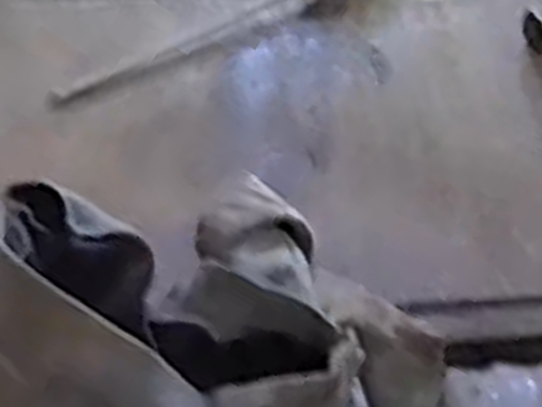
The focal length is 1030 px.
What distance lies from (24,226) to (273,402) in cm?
17.9

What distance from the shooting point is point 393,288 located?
799 millimetres

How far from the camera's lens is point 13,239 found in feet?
2.003

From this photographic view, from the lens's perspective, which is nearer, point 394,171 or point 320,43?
point 394,171

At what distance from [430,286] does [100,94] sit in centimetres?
35.3

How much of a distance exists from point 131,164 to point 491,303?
1.061 feet

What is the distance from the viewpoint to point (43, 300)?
0.610m

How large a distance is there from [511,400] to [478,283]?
10.9cm

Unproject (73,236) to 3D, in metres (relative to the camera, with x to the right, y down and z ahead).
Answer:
(-0.121, 0.020, 0.643)

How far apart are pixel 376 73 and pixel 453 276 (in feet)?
0.734

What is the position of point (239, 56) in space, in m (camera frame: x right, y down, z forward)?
(-0.029, -0.139, 0.962)

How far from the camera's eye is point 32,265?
0.611 meters

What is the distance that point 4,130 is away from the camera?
0.918 meters

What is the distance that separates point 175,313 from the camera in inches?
25.97

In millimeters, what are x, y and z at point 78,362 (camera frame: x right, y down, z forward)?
(-111, 92, 618)

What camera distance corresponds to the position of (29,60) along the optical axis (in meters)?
0.968

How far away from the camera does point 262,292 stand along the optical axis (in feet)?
2.180

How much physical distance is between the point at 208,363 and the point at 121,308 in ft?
0.234

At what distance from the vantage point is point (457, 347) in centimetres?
78.5
